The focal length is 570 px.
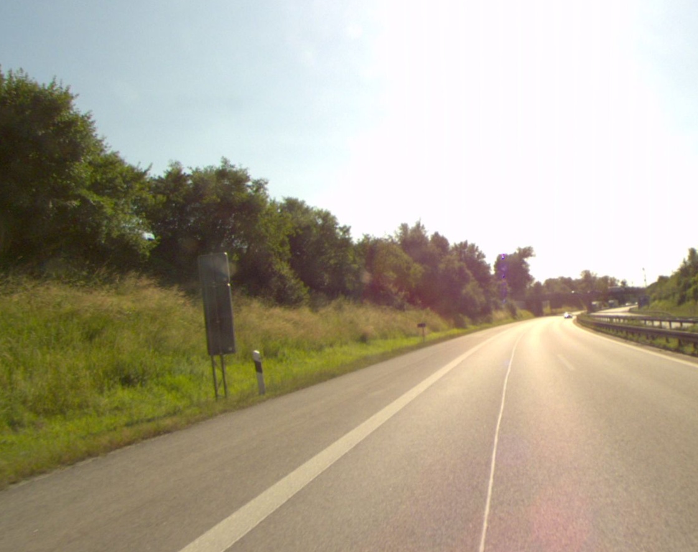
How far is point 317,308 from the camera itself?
33.6 m

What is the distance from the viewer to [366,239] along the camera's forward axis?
1974 inches

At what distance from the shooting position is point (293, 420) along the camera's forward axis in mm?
9955

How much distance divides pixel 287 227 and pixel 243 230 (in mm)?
2980

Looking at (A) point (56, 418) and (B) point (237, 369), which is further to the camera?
(B) point (237, 369)

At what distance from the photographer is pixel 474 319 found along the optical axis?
75812 mm

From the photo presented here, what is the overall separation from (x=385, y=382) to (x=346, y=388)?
1340 mm

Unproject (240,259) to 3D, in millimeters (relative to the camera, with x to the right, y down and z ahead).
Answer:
(-4943, -680, 31552)

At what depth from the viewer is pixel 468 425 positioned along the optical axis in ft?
27.2

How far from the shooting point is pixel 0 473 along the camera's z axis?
7426mm

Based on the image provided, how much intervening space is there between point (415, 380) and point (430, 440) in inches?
285

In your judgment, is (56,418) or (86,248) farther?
(86,248)

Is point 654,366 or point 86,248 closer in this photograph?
point 654,366

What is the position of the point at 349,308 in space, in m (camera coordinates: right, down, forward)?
(0.45, 2.11, 36.24)

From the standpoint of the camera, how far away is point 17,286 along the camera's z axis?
16.7 metres

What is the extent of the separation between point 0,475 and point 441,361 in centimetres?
1452

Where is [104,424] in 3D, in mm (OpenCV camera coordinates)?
(-4409, 2920, 12387)

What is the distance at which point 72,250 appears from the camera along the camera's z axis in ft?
80.3

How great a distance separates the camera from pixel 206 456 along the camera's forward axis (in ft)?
25.4

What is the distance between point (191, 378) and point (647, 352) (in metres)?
16.4

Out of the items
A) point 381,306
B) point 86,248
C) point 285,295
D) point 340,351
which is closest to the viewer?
point 86,248

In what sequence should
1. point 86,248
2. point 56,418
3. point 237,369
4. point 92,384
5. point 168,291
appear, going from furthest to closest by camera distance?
point 168,291, point 86,248, point 237,369, point 92,384, point 56,418

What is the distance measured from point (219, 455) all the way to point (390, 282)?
46.8 m
